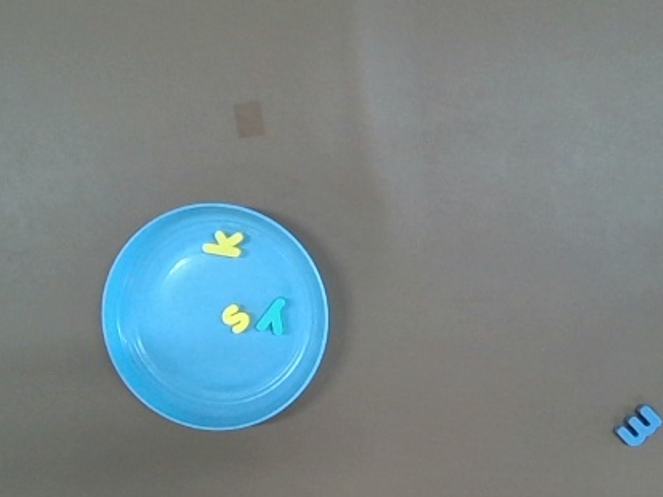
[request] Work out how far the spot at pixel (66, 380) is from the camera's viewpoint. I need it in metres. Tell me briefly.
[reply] The distance between the lens and the spot at pixel (66, 380) is 0.571 metres.
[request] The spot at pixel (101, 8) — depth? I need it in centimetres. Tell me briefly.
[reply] The spot at pixel (101, 8) appears at a camera distance of 55.8 centimetres.
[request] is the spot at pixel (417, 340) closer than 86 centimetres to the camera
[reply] yes
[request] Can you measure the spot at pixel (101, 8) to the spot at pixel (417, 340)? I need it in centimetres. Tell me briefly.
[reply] Going straight from the spot at pixel (101, 8) to the spot at pixel (417, 340) covers 40.1 centimetres.
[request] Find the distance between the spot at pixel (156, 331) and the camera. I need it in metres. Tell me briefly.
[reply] The spot at pixel (156, 331) is at a depth of 0.559 metres.
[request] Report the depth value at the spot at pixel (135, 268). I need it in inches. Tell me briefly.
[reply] The spot at pixel (135, 268) is at a depth of 21.5 inches.
